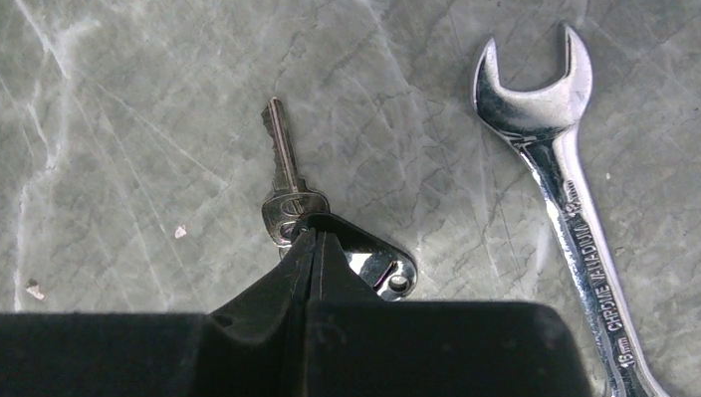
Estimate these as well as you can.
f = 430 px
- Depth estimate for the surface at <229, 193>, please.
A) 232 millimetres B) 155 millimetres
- B) 155 millimetres
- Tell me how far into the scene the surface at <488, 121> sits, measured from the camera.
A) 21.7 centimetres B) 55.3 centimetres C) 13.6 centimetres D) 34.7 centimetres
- C) 13.6 centimetres
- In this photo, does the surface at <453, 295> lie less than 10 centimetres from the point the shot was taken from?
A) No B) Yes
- A) No
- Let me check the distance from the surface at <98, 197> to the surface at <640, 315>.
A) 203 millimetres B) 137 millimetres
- A) 203 millimetres
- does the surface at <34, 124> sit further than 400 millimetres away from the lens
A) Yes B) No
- B) No
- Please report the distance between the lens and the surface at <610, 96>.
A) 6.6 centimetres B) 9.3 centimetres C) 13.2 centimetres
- C) 13.2 centimetres
